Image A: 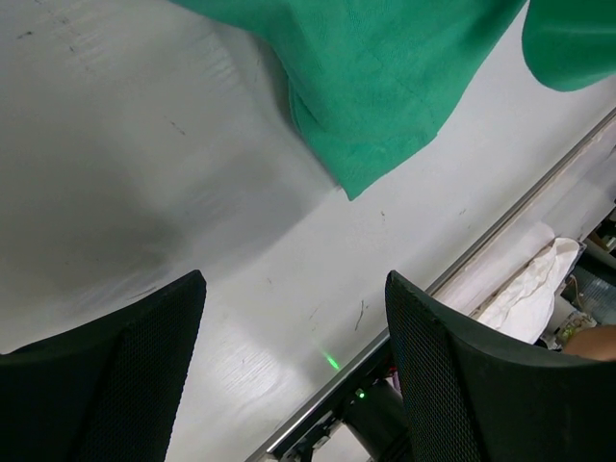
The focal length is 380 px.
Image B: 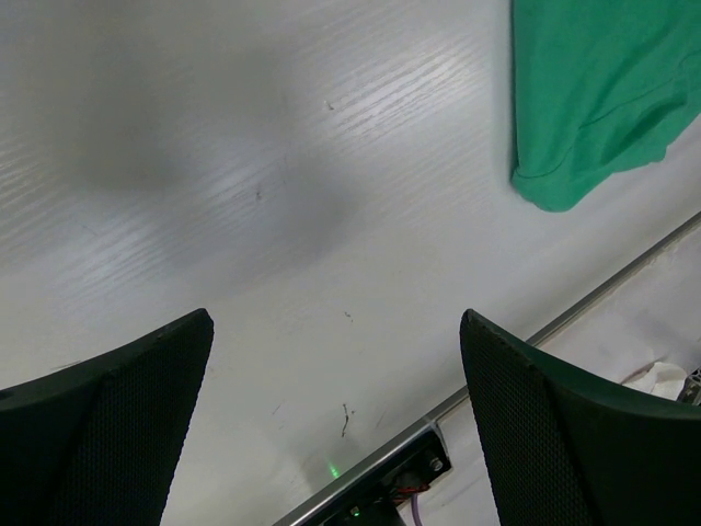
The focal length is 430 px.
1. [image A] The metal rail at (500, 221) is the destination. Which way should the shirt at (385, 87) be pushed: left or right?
right
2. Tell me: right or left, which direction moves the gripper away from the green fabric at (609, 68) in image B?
left
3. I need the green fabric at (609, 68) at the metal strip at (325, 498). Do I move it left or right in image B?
left
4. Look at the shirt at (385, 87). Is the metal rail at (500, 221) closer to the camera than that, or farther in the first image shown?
farther
